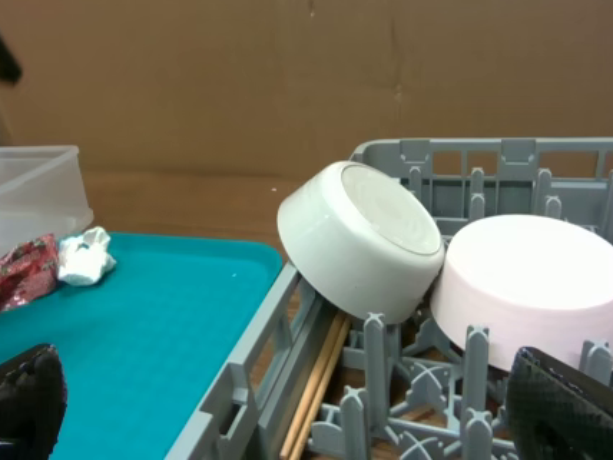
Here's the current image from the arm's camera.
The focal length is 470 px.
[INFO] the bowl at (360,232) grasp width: 10.0 centimeters
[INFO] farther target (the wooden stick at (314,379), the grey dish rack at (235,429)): the wooden stick
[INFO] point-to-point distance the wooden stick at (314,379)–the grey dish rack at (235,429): 9.1 centimeters
